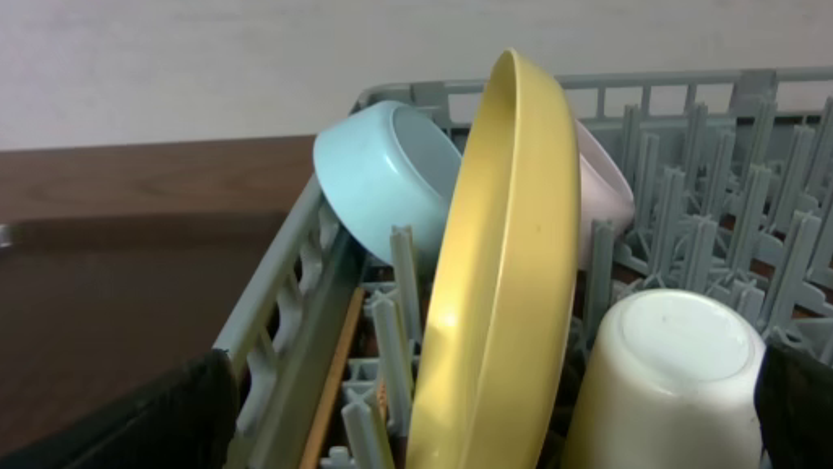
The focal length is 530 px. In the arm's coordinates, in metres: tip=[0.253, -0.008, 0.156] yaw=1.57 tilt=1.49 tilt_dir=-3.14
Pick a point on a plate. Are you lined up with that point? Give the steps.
Plate: pixel (502, 284)
Spot straight below the gripper: (491, 463)
Error right in the image ≈ 0.005 m
Error up in the image ≈ 0.019 m
Image right, in the arm's axes = (cos(yaw), sin(yaw)) = (cos(1.57), sin(1.57)) = (0.001, 1.000)
Image up, in the arm's axes = (-sin(yaw), cos(yaw)) = (-1.000, 0.001)
Move = error right × image right + error up × image up = 0.005 × (0.001, 1.000) + 0.019 × (-1.000, 0.001) = (-0.019, 0.005) m
New position = tip + move = (0.253, -0.008) + (-0.019, 0.005) = (0.234, -0.003) m
Length of the move = √((-0.019)² + 0.005²) = 0.01965 m
Lined up (within 0.02 m)? 0.01965 < 0.02, so yes
